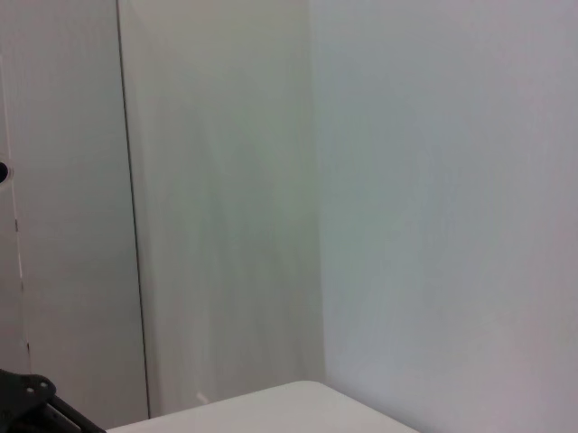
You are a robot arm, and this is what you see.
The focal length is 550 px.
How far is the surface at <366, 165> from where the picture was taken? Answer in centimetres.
58.9 cm.

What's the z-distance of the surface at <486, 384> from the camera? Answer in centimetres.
I'd estimate 47.8 cm.

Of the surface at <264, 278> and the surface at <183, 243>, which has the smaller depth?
The surface at <264, 278> is nearer the lens.

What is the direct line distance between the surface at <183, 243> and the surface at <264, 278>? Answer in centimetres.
roughly 34.9 cm

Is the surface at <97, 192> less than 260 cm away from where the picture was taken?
yes

